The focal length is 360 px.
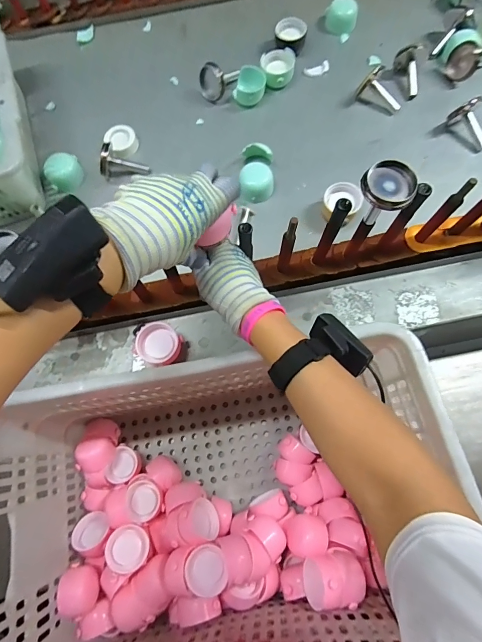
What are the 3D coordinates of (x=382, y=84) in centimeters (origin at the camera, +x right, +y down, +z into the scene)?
(24.9, -41.8, 63.4)

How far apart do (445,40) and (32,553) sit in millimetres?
1031

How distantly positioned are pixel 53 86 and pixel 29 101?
5.8 cm

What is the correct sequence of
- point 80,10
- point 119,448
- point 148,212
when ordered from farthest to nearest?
point 80,10, point 119,448, point 148,212

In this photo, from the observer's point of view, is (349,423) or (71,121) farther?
(71,121)

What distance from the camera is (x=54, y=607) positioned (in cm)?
47.6

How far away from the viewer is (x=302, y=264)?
536 mm

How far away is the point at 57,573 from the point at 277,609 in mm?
304

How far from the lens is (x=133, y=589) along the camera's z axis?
0.50m

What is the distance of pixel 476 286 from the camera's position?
0.52 meters

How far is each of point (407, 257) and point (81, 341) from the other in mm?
504

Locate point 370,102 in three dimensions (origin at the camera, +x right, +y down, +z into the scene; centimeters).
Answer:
(22.8, -38.5, 63.4)

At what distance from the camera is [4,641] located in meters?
0.39

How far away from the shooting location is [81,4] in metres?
0.71

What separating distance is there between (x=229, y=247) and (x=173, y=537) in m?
0.42

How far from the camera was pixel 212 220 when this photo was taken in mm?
328

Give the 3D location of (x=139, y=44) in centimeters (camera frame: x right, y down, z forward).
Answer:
(-20.1, -54.8, 71.3)

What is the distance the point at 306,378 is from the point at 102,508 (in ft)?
1.38

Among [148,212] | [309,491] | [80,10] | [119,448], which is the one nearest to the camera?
[148,212]

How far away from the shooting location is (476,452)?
627 millimetres

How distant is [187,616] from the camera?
485mm

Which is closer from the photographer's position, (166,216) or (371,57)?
(166,216)

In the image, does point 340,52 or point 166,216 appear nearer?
point 166,216
